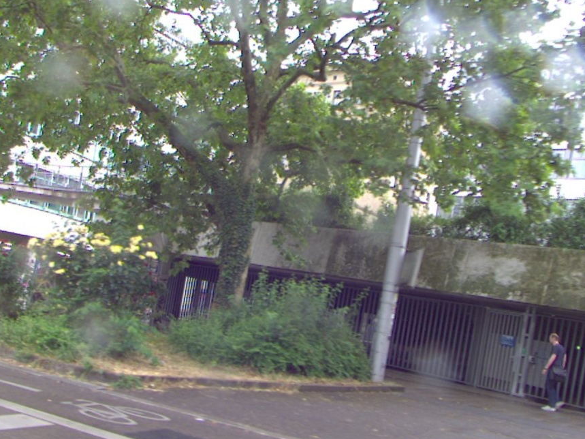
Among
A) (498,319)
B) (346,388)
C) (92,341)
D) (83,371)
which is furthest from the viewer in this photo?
(498,319)

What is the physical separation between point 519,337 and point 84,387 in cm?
1392

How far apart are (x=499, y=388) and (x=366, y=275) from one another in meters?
5.15

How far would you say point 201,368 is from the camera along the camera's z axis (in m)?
12.5

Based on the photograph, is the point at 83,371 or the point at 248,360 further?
the point at 248,360

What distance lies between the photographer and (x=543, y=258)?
1852cm

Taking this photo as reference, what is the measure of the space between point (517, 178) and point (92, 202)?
14.2 metres

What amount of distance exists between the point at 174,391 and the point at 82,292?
9.25ft

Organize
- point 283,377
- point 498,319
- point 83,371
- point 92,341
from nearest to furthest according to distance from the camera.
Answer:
point 83,371
point 92,341
point 283,377
point 498,319

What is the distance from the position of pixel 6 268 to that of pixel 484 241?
509 inches

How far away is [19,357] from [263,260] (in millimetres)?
13915

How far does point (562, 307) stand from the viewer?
58.3ft

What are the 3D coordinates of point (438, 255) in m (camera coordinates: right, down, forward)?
(4.32, 1.05, 20.31)

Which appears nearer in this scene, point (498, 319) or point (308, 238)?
point (498, 319)

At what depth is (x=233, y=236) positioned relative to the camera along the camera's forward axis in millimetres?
16480

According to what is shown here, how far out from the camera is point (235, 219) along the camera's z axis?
16.6 meters

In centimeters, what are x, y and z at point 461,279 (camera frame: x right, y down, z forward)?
(486, 171, 1958)

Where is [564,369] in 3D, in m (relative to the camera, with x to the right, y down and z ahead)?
(6.73, 3.59, 16.73)

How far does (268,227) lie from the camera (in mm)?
24489

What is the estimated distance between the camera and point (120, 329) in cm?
1148

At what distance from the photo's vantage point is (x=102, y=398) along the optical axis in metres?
8.61

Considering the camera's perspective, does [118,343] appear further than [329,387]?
No

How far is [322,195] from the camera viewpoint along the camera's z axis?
80.4ft
